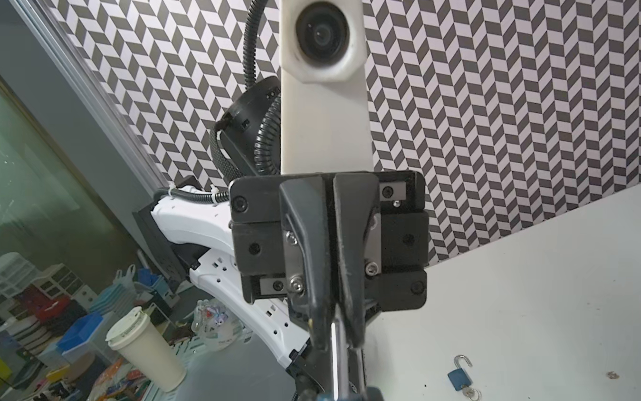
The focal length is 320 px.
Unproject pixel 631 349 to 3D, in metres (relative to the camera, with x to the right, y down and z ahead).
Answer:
(0.394, 0.176, 0.370)

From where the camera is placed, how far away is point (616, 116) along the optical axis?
0.614 meters

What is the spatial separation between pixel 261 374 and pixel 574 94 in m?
0.800

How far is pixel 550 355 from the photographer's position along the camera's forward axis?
0.408 metres

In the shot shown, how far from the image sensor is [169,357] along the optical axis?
720mm

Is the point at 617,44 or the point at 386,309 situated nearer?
the point at 386,309

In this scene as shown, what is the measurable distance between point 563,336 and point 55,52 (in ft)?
3.019

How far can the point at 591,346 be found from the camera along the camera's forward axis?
0.394m

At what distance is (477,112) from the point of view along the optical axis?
624 mm

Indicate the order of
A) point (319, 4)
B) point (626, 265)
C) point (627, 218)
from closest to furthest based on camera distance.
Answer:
point (319, 4) < point (626, 265) < point (627, 218)

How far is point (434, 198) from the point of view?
689 mm

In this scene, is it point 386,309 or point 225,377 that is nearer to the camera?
point 386,309

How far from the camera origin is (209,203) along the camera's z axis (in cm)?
36.7

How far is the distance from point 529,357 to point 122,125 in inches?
31.27

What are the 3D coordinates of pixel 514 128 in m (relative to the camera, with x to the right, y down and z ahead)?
(0.387, -0.133, 0.632)

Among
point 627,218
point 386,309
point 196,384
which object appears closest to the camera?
point 386,309

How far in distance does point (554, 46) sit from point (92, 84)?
2.752 feet

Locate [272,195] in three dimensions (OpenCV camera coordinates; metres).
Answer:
(-0.022, -0.001, 0.152)

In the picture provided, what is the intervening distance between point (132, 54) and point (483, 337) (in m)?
0.750

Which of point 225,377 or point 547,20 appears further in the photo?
point 225,377

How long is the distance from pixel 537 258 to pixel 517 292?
0.087 metres

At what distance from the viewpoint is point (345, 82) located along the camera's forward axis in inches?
5.64

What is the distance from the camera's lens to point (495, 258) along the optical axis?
60.4cm
